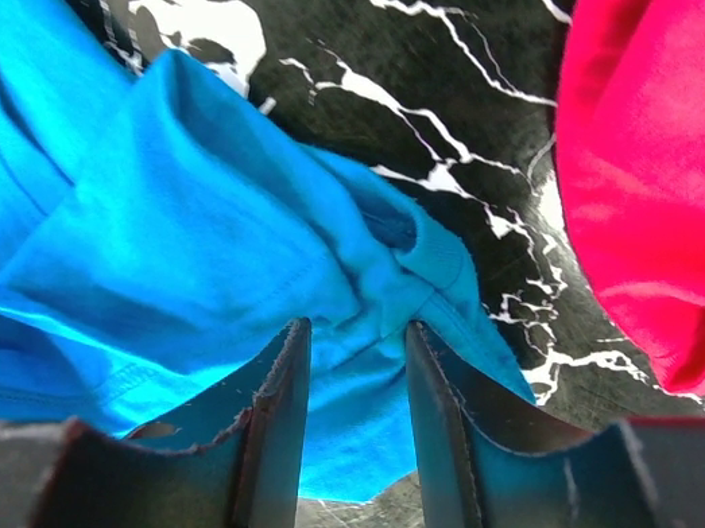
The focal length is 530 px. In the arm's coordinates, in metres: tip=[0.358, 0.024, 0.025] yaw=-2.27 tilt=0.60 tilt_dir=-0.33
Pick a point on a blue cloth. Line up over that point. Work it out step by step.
Blue cloth: pixel (131, 231)
Where the gripper would land: (363, 321)
Gap right in the image ≈ -0.065 m
Gap up in the image ≈ 0.028 m
Image right, in the arm's axes = (cos(yaw), sin(yaw)) = (cos(-2.27), sin(-2.27)) = (-0.644, -0.765)
Image up, in the arm's axes = (-sin(yaw), cos(yaw)) = (0.765, -0.644)
Move = gap right × image right + gap up × image up = -0.065 × (-0.644, -0.765) + 0.028 × (0.765, -0.644) = (0.063, 0.032) m
Goal = tip + move = (0.358, 0.024) + (0.063, 0.032) = (0.421, 0.056) m
Distance to move = √(0.063² + 0.032²) = 0.071 m
Lined up to begin with (within 0.02 m)? 0.071 ≥ 0.02, so no
